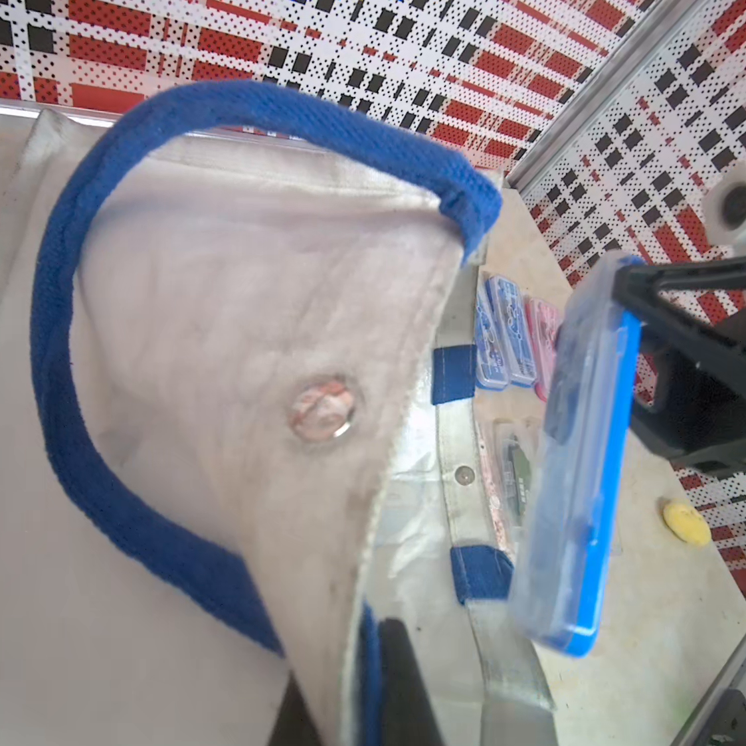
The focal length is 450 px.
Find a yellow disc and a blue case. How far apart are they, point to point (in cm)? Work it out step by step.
Yellow disc: pixel (687, 524), depth: about 59.6 cm
Blue case: pixel (506, 297), depth: about 61.9 cm
Gap across the image: about 37.2 cm
Depth gap = 61.9 - 59.6 = 2.3 cm
Distance = sqrt(gap across the image^2 + depth gap^2) = sqrt(37.2^2 + 2.3^2) = 37.3 cm
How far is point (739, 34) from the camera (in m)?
0.58
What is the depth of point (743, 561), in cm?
68.3
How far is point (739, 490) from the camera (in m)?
0.67
